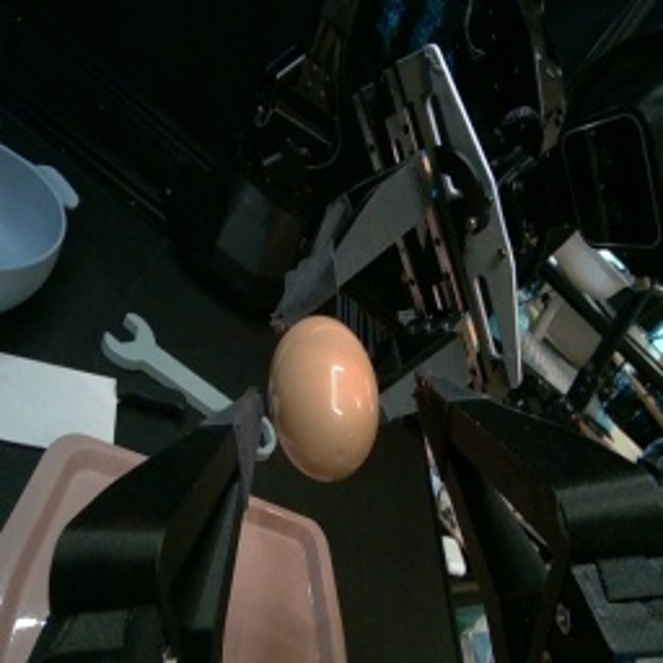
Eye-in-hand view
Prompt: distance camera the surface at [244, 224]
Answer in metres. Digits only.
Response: 0.408

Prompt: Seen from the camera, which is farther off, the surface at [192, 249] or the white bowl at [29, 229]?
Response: surface at [192, 249]

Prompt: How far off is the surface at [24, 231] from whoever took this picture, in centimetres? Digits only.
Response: 30.1

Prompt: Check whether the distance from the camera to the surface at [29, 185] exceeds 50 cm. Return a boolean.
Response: False

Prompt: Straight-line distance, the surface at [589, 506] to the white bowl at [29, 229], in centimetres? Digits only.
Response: 36.5

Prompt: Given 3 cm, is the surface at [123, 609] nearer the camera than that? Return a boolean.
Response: False

